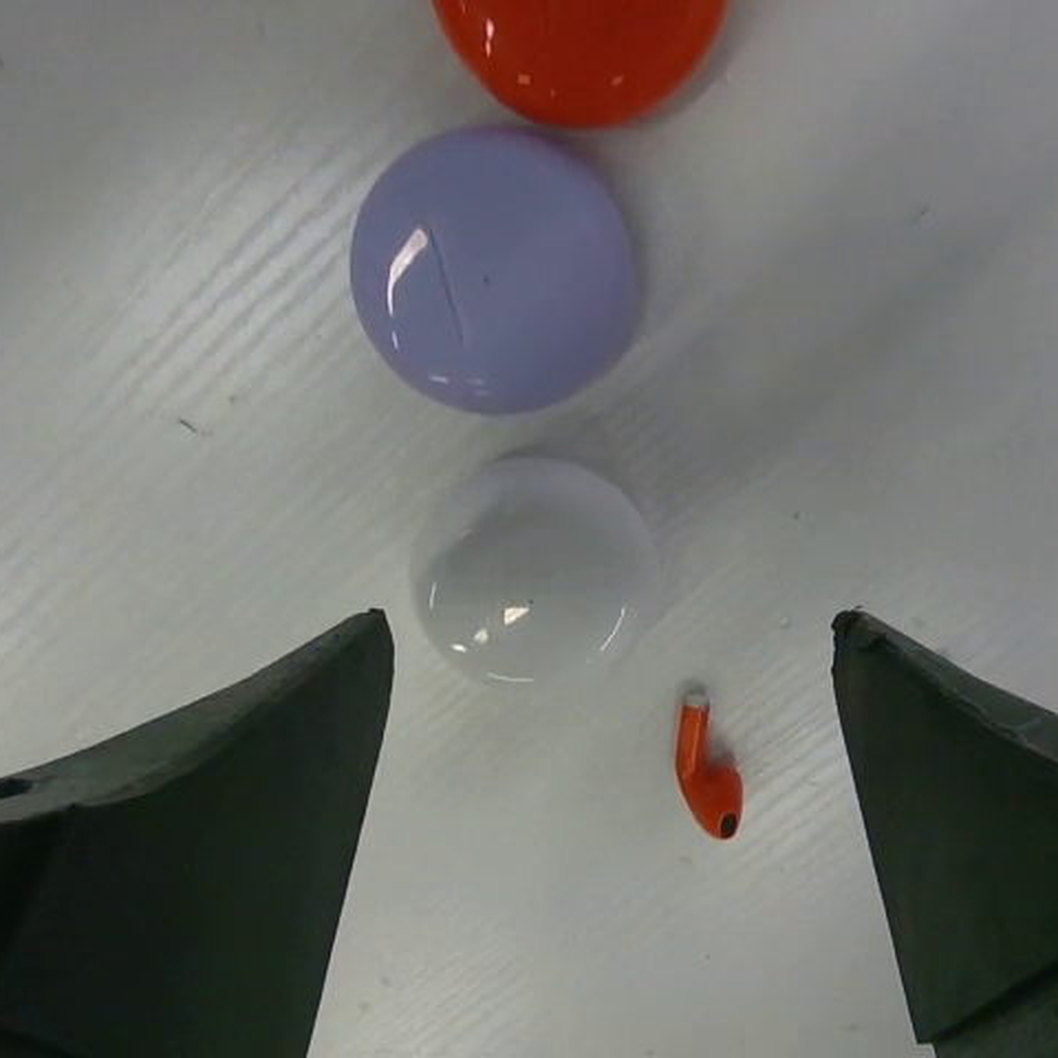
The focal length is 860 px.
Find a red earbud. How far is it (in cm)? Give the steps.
Location: (713, 783)
Edge pixels: (681, 712), (733, 836)
Span in the image = √((733 - 681)² + (836 - 712)²) = 134 px
Actual span ≈ 2.9 cm
Depth = focal length · actual span / span in the image = 860 · 2.9 / 134 = 18.6 cm
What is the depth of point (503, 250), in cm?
14.1
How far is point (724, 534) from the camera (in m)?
0.180
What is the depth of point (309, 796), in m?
0.109
